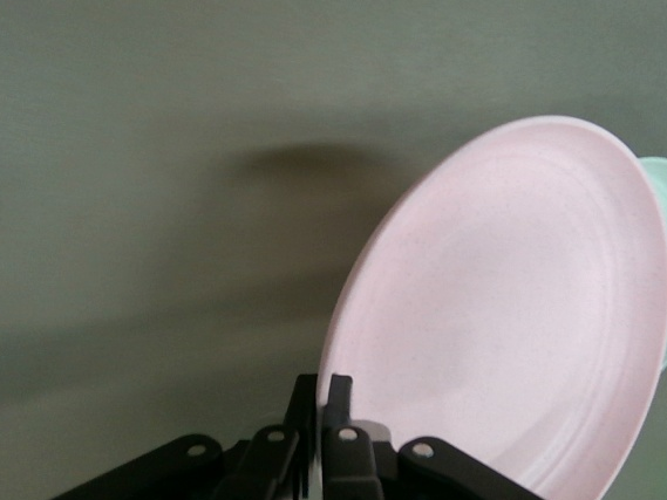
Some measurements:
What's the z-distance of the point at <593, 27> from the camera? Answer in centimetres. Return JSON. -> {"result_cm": 28.5}
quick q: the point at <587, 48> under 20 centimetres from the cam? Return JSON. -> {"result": false}
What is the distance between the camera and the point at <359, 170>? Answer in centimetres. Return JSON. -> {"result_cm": 25.7}
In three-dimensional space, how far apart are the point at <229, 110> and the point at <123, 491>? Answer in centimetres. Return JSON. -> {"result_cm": 17.5}
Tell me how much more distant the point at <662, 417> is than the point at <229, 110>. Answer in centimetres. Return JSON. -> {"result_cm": 20.1}
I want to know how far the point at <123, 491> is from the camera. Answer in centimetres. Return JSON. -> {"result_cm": 10.0}
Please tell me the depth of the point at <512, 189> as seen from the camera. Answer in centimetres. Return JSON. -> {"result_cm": 19.2}
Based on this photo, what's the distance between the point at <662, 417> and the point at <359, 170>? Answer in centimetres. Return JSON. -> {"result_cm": 40.8}
